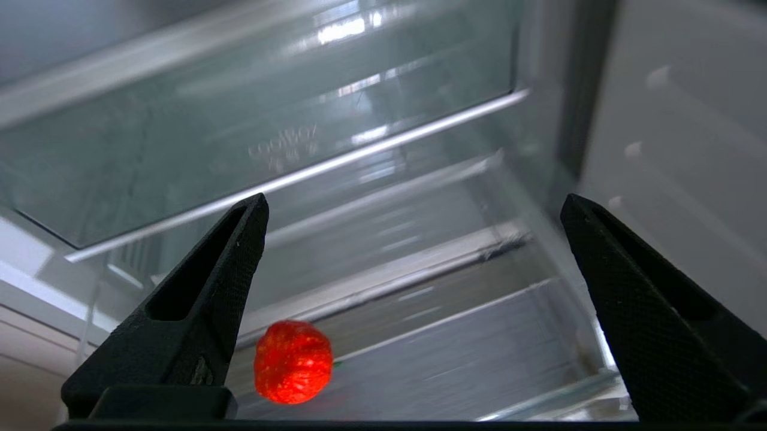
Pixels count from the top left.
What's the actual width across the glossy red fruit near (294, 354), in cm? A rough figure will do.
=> 8 centimeters.
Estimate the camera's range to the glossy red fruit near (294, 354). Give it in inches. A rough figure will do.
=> 15 inches.
